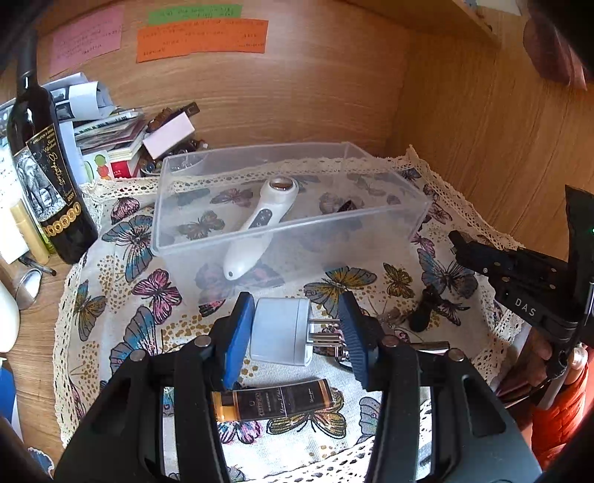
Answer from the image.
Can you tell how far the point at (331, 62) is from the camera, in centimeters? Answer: about 32.0 cm
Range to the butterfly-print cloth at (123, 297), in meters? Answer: about 0.160 m
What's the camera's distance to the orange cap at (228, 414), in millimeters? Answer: about 108 mm
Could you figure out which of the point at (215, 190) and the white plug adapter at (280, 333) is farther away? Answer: the point at (215, 190)
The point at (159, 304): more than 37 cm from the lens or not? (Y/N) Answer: N
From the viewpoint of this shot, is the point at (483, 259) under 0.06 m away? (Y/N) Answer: N
